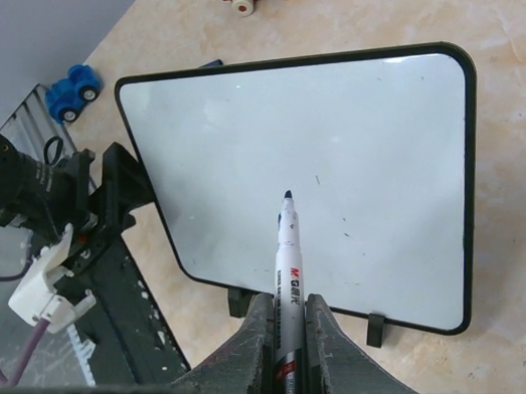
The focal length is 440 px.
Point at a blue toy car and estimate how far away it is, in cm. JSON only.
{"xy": [73, 90], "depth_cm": 66.3}
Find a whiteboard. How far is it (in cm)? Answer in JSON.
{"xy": [343, 128], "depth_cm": 27.9}
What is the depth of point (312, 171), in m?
0.304
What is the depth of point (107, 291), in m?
0.554
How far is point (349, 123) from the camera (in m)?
0.276
